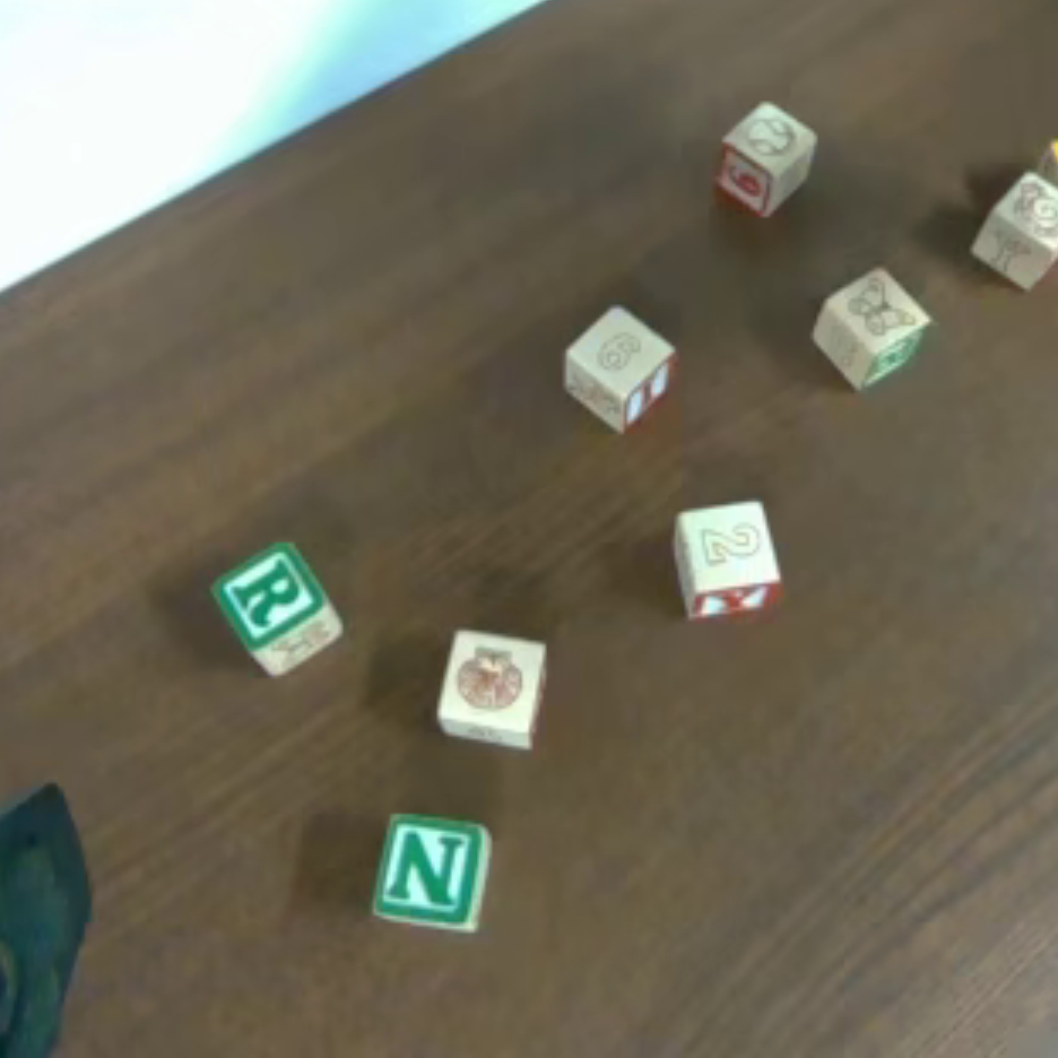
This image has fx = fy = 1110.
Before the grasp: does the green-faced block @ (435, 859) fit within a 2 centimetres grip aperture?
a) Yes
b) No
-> b
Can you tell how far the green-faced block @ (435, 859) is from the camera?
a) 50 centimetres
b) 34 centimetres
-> b
